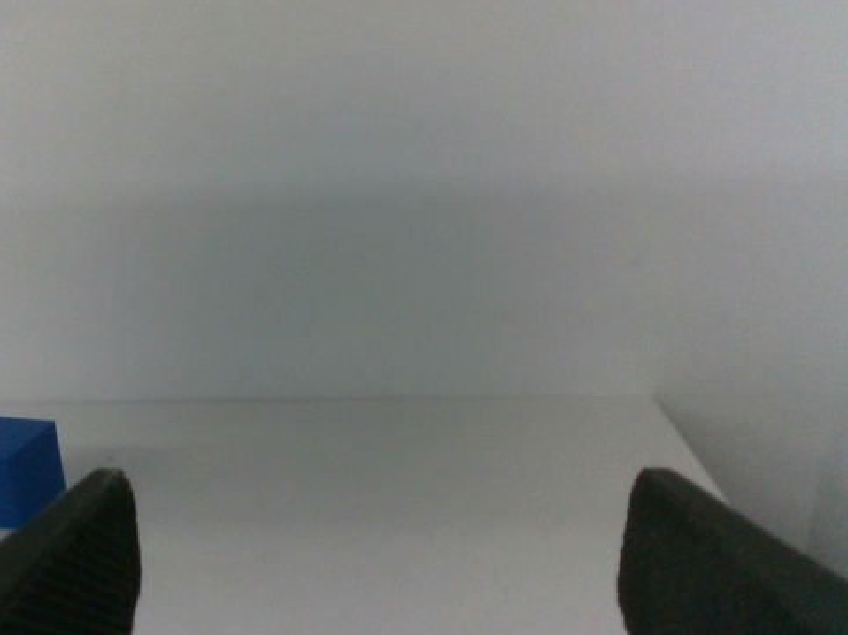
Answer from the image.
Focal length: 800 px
Does the blue cube lie left or right of the jaws? Answer in JSON. Answer: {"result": "left"}
How much farther forward along the tool axis is the blue cube than the fingertips, in millimeters? Answer in JSON. Answer: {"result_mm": 318}
